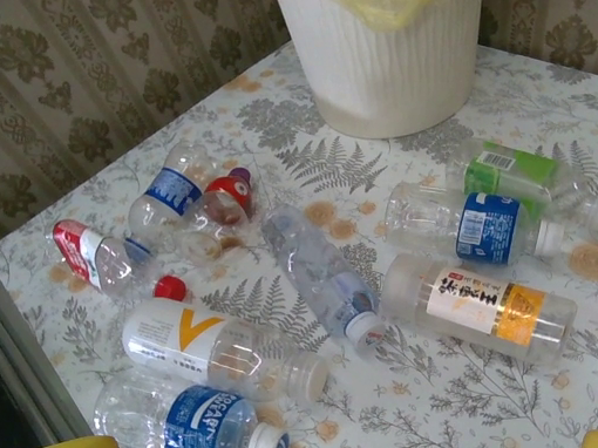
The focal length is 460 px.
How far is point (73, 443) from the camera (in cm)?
8.5
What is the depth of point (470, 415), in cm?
36.7
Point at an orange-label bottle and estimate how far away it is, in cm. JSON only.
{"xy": [483, 307], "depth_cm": 35.9}
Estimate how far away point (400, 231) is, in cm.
44.7
